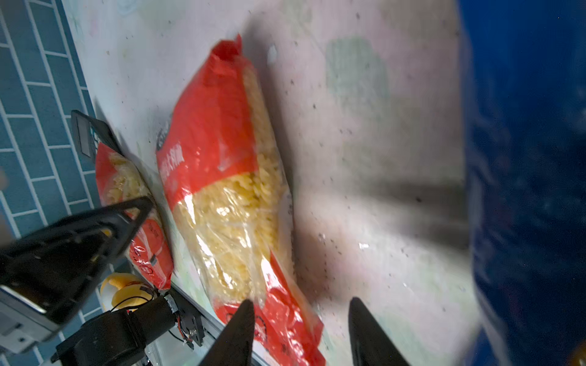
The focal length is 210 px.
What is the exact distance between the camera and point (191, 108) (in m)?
0.13

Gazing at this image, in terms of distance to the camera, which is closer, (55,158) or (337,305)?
(337,305)

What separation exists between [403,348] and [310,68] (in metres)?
0.18

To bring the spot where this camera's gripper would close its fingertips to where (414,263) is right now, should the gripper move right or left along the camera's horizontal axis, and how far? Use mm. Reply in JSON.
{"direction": "right", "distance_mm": 68}

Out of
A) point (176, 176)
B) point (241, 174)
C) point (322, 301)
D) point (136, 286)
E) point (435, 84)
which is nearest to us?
point (435, 84)

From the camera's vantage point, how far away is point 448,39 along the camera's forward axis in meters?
0.09

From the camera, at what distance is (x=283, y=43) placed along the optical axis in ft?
0.44

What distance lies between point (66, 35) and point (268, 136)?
0.68 meters

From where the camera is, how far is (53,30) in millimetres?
456

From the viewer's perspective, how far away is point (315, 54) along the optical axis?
0.12m

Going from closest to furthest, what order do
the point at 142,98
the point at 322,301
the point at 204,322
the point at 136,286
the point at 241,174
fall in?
1. the point at 241,174
2. the point at 322,301
3. the point at 142,98
4. the point at 204,322
5. the point at 136,286

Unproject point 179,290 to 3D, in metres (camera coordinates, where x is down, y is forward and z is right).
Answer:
(0.180, 0.399, -0.231)

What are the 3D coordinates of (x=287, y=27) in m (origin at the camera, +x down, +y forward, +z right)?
(-0.098, 0.132, -0.007)

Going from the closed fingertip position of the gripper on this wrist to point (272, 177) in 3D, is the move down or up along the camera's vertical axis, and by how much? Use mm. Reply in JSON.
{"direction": "up", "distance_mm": 58}

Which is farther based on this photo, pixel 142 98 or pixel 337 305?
pixel 142 98

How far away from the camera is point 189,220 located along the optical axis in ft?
0.49

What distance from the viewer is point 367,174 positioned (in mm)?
123

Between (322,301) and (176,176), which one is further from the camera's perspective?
(322,301)

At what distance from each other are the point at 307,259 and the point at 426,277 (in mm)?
83

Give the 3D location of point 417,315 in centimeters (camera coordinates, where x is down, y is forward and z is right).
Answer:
(7.0, 12.5, 7.2)

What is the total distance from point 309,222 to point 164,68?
0.771 ft

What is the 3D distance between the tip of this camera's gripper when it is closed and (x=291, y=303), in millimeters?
30

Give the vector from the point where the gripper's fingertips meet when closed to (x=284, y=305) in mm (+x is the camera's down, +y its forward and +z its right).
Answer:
(13, 29, -7)

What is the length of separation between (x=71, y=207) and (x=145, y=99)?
432 mm

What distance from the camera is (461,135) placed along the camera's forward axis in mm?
93

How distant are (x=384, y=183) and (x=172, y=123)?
0.489 feet

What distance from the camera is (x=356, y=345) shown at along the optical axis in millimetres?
83
